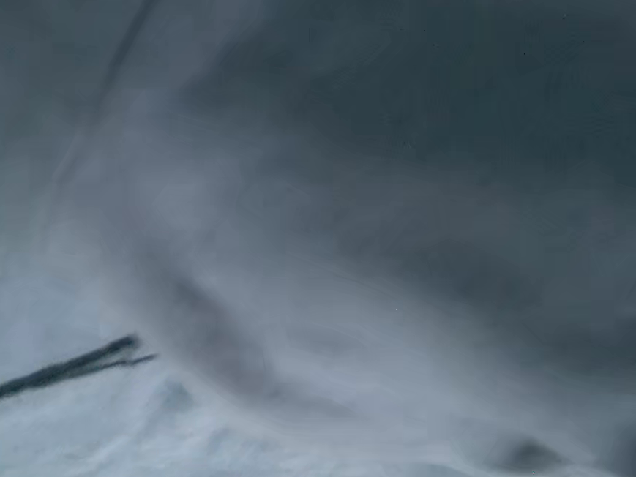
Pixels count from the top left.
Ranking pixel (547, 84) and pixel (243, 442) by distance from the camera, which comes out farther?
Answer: Pixel (243, 442)
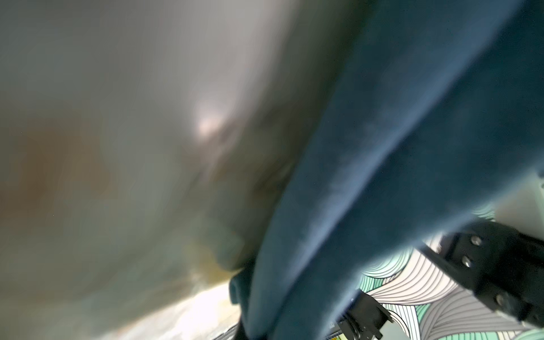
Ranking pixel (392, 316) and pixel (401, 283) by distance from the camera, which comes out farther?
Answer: Pixel (401, 283)
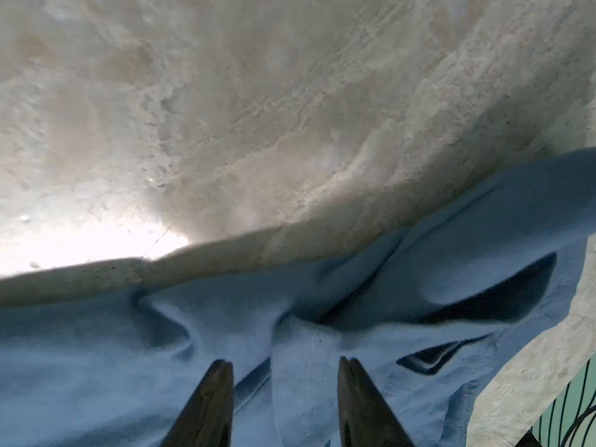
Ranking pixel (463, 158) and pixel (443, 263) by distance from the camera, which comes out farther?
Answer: Pixel (463, 158)
